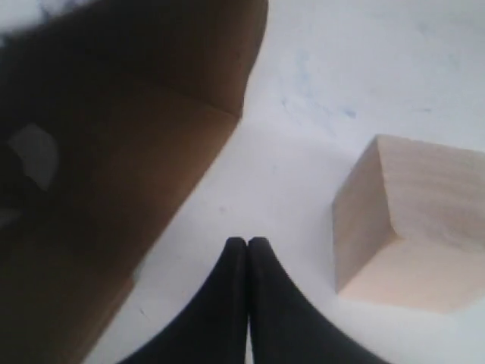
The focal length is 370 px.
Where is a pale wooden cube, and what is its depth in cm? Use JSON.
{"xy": [408, 208], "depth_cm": 14.9}
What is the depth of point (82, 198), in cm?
19.0
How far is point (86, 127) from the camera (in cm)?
22.4
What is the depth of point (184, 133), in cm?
23.3
